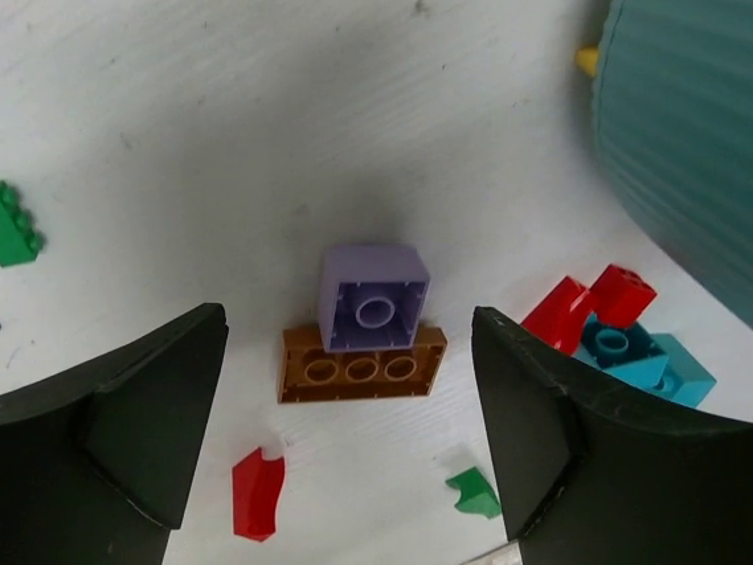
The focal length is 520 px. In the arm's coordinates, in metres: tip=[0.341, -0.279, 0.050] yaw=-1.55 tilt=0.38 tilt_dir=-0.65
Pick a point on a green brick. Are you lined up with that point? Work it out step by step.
Green brick: at (1, 224)
Where the gripper would land: (332, 275)
Error right in the image ≈ -0.092 m
Error up in the image ≈ 0.024 m
Image right, in the arm's axes = (cos(yaw), sin(yaw)) = (cos(-1.55), sin(-1.55)) = (0.021, -1.000)
Image up, in the arm's axes = (-sin(yaw), cos(yaw)) = (1.000, 0.021)
Move = error right * image right + error up * image up = -0.092 * (0.021, -1.000) + 0.024 * (1.000, 0.021) = (0.022, 0.093) m
New position = tip + move = (0.341, -0.279) + (0.022, 0.093) = (0.363, -0.186) m
Length of the move = sqrt(0.022^2 + 0.093^2) = 0.096 m
Lined up (within 0.02 m)? 0.096 >= 0.02, so no
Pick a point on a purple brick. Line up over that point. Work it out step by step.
Purple brick: at (372, 283)
Where the gripper would land: (332, 275)
Error right in the image ≈ 0.014 m
Error up in the image ≈ -0.007 m
Image right, in the arm's axes = (cos(yaw), sin(yaw)) = (cos(-1.55), sin(-1.55)) = (0.021, -1.000)
Image up, in the arm's axes = (-sin(yaw), cos(yaw)) = (1.000, 0.021)
Move = error right * image right + error up * image up = 0.014 * (0.021, -1.000) + (-0.007) * (1.000, 0.021) = (-0.007, -0.014) m
New position = tip + move = (0.341, -0.279) + (-0.007, -0.014) = (0.334, -0.293) m
Length of the move = sqrt((-0.007)^2 + (-0.014)^2) = 0.016 m
Already lined up (within 0.02 m)? 0.016 < 0.02, so yes
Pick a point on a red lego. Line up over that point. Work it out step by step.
Red lego: at (258, 478)
Where the gripper would land: (332, 275)
Error right in the image ≈ -0.035 m
Error up in the image ≈ -0.112 m
Image right, in the arm's axes = (cos(yaw), sin(yaw)) = (cos(-1.55), sin(-1.55)) = (0.021, -1.000)
Image up, in the arm's axes = (-sin(yaw), cos(yaw)) = (1.000, 0.021)
Move = error right * image right + error up * image up = -0.035 * (0.021, -1.000) + (-0.112) * (1.000, 0.021) = (-0.113, 0.033) m
New position = tip + move = (0.341, -0.279) + (-0.113, 0.033) = (0.228, -0.246) m
Length of the move = sqrt((-0.113)^2 + 0.033^2) = 0.118 m
Already lined up (within 0.02 m)? 0.118 >= 0.02, so no
